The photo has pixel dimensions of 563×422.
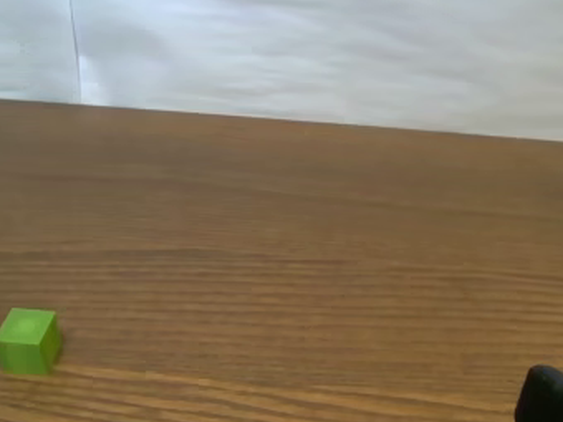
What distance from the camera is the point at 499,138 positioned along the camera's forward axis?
2.098ft

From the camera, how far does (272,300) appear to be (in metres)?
0.371

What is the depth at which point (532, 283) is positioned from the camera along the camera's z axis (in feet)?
1.358

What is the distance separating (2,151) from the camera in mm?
518

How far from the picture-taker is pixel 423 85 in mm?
616

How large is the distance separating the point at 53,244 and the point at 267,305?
173 millimetres

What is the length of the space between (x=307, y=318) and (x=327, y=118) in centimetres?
33.3

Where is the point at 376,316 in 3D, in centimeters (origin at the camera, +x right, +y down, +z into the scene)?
(6.4, 7.2, 36.8)

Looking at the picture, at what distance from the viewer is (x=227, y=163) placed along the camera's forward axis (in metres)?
0.536

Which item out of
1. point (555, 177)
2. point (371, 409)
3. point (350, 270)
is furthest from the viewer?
point (555, 177)

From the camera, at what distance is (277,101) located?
2.065 feet

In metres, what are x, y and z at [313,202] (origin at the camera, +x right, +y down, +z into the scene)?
(0.028, -0.007, 0.485)

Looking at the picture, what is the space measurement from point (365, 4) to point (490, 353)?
37.9cm

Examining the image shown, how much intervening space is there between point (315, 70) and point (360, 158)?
4.60 inches

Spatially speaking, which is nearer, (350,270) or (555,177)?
(350,270)

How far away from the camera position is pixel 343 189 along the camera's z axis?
20.07 inches

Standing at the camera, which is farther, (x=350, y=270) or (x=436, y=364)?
(x=350, y=270)

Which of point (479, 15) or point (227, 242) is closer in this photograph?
point (227, 242)

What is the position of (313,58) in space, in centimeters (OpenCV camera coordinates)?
(3.4, -16.6, 60.2)

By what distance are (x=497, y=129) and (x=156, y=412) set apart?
1.700ft

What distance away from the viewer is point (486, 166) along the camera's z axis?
1.896 ft

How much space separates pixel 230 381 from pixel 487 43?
464 mm

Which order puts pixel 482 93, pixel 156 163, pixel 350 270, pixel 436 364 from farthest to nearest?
pixel 482 93 → pixel 156 163 → pixel 350 270 → pixel 436 364
